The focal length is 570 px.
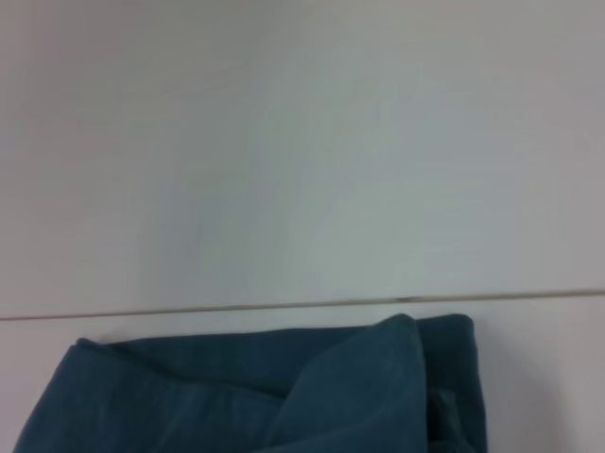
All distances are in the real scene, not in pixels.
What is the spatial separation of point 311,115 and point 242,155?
65mm

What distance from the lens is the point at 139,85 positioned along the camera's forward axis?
22.54 inches

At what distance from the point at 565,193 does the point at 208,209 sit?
24.7cm

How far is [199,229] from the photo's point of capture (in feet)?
1.394

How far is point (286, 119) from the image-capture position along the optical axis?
1.545 feet

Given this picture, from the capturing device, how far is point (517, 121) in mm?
393

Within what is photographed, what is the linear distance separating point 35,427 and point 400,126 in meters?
0.314

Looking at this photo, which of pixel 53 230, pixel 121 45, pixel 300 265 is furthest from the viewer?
pixel 121 45

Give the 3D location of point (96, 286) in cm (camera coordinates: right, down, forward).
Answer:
(-15.5, 4.3, 42.3)

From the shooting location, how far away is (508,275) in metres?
0.326

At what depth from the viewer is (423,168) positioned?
0.394 metres

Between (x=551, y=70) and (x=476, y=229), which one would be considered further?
(x=551, y=70)

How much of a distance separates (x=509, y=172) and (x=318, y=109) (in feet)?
0.546

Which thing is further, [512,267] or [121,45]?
[121,45]

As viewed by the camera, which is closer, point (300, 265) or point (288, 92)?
point (300, 265)

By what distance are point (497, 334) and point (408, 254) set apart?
7.4 cm

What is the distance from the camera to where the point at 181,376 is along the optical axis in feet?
1.153

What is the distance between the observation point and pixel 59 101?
23.71 inches

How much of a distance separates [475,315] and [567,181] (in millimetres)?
107

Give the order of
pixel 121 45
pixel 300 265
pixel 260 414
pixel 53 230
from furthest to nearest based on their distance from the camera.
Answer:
pixel 121 45
pixel 53 230
pixel 300 265
pixel 260 414

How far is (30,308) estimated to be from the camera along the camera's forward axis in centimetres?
43.1

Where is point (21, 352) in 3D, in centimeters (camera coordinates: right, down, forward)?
(-20.2, 8.8, 40.7)

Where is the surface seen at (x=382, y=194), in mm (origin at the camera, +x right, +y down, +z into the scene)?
(50, -23, 391)
